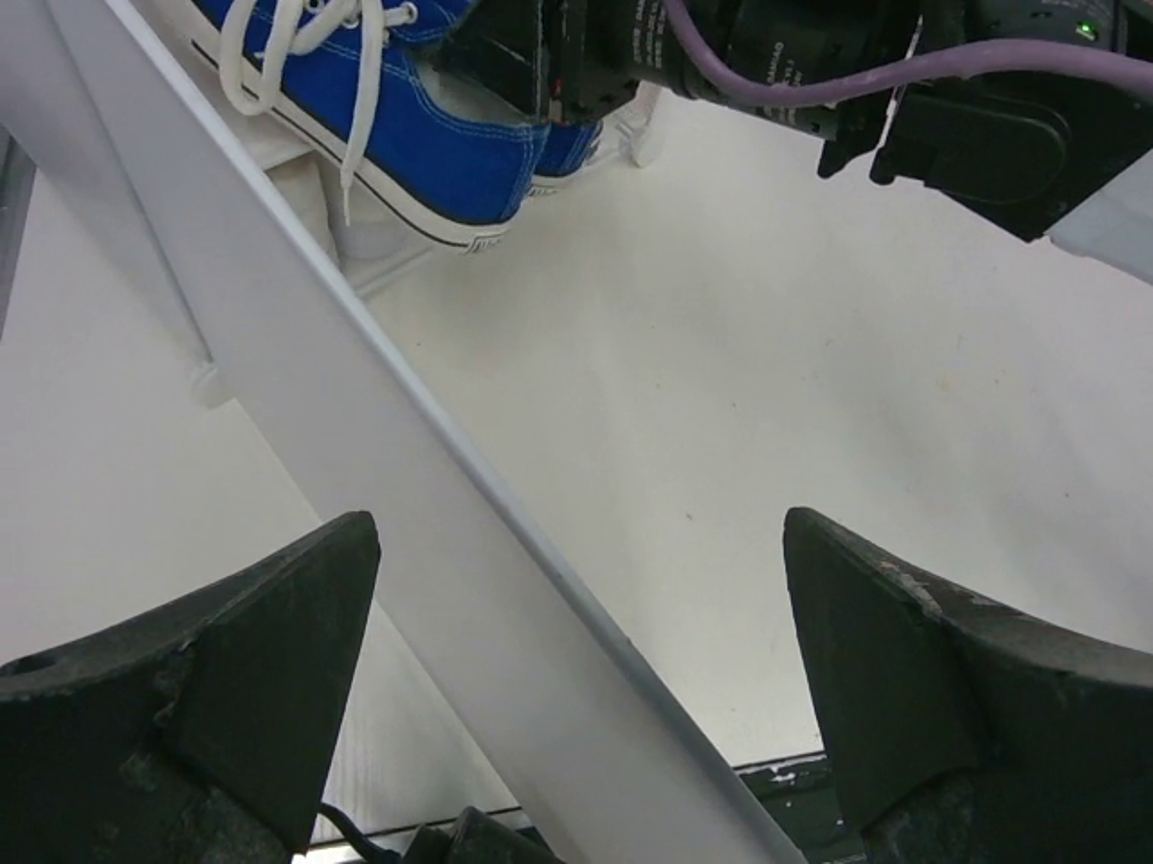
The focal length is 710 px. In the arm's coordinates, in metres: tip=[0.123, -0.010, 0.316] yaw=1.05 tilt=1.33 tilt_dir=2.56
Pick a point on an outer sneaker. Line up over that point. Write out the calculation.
Outer sneaker: pixel (435, 144)
Spot straight below the gripper: (468, 677)
Offset right in the picture ≈ -0.044 m
Offset up in the picture ≈ 0.213 m
Picture right, in the arm's axes = (cos(yaw), sin(yaw)) = (cos(1.05), sin(1.05)) = (0.498, 0.867)
Picture up, in the arm's axes = (-sin(yaw), cos(yaw)) = (-0.867, 0.498)
Move = offset right × picture right + offset up × picture up = -0.044 × (0.498, 0.867) + 0.213 × (-0.867, 0.498) = (-0.207, 0.068) m
New position = tip + move = (0.123, -0.010) + (-0.207, 0.068) = (-0.084, 0.058) m
Distance to move = √((-0.207)² + 0.068²) = 0.218 m
Already lined up (within 0.02 m)? 0.218 ≥ 0.02, so no
